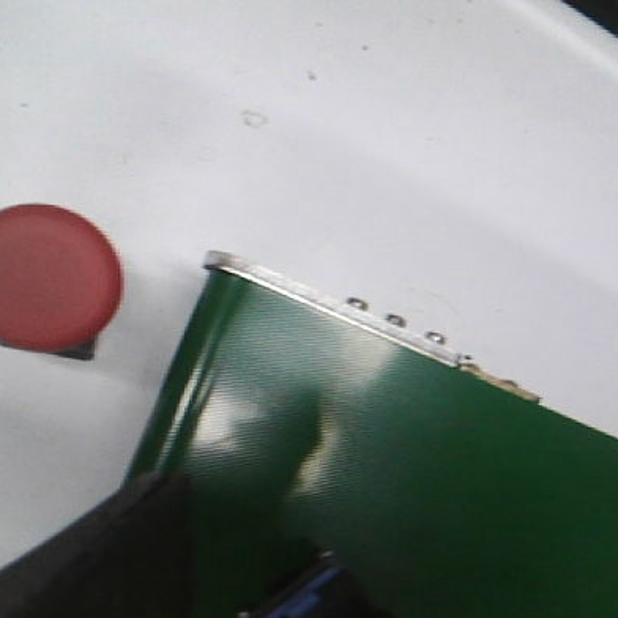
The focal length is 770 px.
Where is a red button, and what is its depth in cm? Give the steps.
Pixel: (40, 275)
Opposite edges: (40, 205), (40, 350)
Apparent size = 350 - 205 = 145 px
Actual size ≈ 3.7 cm
Depth = focal length * actual size / apparent size = 770 * 3.7 / 145 = 19.6 cm
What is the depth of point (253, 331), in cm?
22.0
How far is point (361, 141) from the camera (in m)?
0.308
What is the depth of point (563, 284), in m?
0.339
